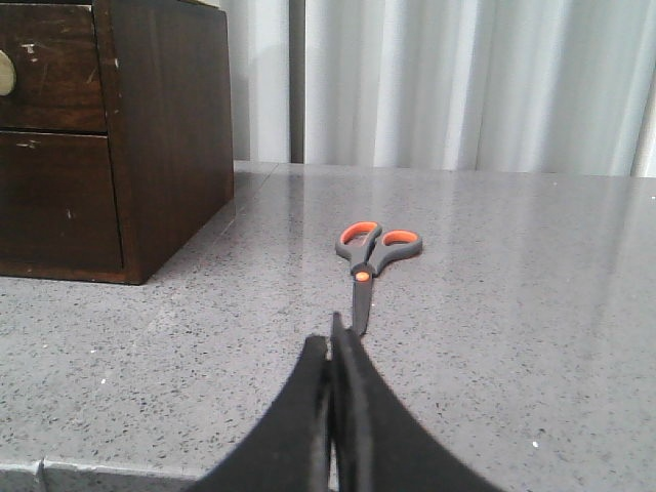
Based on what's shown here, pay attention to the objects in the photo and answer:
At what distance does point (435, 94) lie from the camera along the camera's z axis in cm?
75.0

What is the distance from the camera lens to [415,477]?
6.3 cm

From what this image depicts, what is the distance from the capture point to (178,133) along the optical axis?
436 mm

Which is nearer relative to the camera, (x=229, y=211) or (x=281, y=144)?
(x=229, y=211)

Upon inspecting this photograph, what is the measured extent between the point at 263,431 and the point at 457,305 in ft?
1.035

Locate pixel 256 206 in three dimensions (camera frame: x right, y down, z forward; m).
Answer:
(-0.078, -0.032, 0.579)

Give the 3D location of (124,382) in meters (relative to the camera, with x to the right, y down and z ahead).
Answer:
(-0.110, 0.082, 0.279)

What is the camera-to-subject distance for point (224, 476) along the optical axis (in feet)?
0.211

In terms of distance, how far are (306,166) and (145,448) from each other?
576 mm

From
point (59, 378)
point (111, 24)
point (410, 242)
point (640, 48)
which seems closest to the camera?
point (59, 378)

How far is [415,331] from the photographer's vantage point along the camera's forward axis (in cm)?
33.6

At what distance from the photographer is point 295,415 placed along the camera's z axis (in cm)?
7.9

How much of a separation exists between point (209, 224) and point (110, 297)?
0.163m

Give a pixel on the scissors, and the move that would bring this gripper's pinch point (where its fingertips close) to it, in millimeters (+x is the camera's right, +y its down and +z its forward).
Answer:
[371, 256], offset (37, -12, 318)

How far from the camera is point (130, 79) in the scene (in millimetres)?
348

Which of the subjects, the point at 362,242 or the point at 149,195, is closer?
the point at 149,195

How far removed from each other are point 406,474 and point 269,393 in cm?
22.2

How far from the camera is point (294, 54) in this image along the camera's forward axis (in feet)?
2.479
